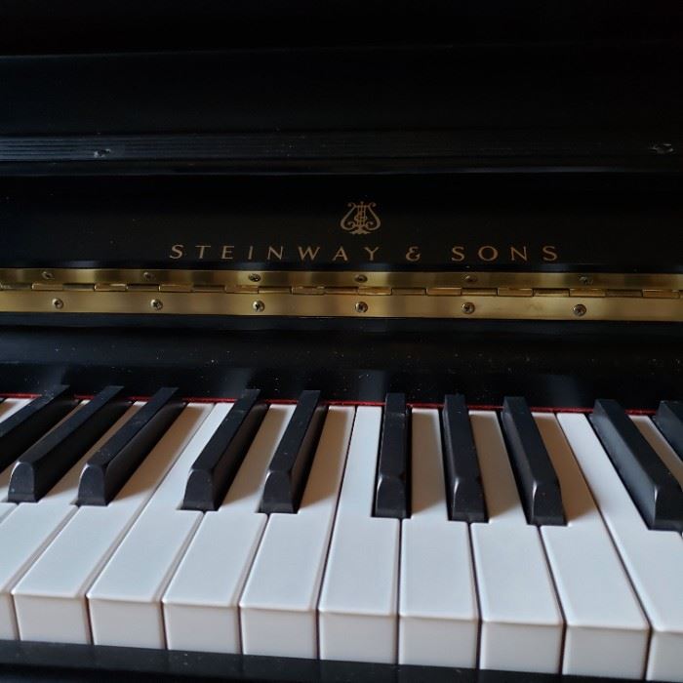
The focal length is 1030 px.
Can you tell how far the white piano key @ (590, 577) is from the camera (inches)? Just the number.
14.7
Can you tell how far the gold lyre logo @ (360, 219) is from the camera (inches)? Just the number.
19.4
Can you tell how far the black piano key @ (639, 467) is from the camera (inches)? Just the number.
16.4
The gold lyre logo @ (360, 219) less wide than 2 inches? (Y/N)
Y
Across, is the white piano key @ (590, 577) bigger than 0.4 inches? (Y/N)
Y
